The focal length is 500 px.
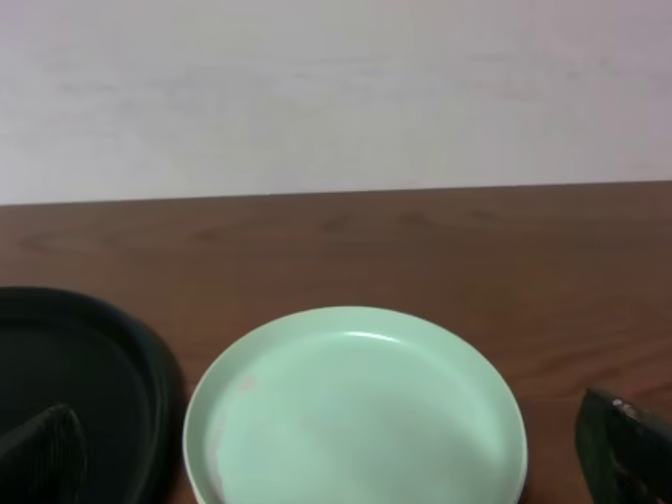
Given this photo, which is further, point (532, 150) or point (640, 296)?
point (532, 150)

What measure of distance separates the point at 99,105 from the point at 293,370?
16.38 inches

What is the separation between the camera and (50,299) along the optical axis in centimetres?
40.2

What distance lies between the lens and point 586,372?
0.343 meters

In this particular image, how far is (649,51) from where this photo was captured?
1.807ft

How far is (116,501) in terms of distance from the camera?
0.847ft

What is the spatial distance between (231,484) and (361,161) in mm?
422

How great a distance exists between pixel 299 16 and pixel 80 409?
427 mm

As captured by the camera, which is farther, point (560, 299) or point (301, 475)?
point (560, 299)

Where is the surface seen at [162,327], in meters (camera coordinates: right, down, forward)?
(-0.140, 0.061, 0.395)

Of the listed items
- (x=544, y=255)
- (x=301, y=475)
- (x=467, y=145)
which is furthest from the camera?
(x=467, y=145)

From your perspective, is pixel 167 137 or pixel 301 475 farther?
pixel 167 137

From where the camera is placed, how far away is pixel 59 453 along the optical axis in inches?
3.39

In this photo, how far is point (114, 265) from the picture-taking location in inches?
18.88

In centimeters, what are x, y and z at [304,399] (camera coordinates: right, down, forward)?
(-2.0, 9.3, 31.3)

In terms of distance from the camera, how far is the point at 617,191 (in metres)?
0.600

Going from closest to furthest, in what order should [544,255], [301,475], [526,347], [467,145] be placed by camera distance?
[301,475] → [526,347] → [544,255] → [467,145]

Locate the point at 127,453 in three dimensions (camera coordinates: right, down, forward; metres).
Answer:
(-0.122, 0.118, 0.285)

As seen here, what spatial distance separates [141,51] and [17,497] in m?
0.552

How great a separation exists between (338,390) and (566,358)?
0.536ft

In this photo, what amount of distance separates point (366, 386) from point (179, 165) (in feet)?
1.304

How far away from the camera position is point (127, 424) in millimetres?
303

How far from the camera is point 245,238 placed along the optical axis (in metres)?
0.524
